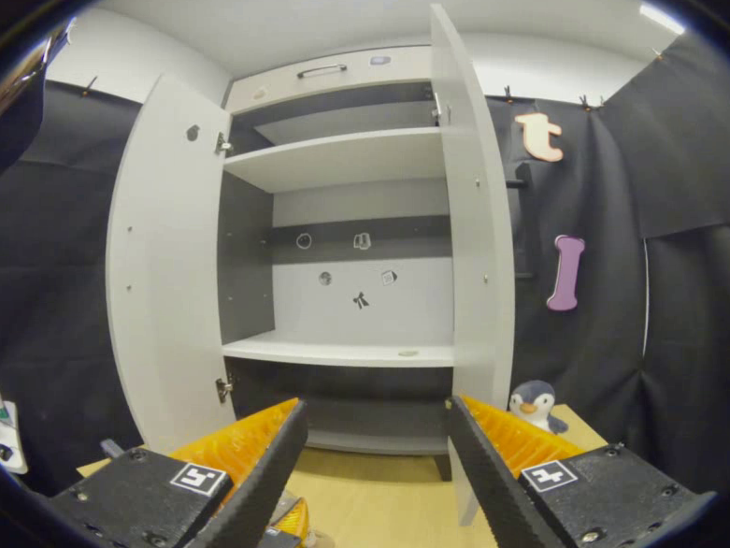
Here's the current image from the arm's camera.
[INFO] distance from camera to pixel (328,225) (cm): 80.1
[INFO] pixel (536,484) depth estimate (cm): 5.5
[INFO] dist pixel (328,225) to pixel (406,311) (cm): 33.3
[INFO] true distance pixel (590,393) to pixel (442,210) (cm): 98.5
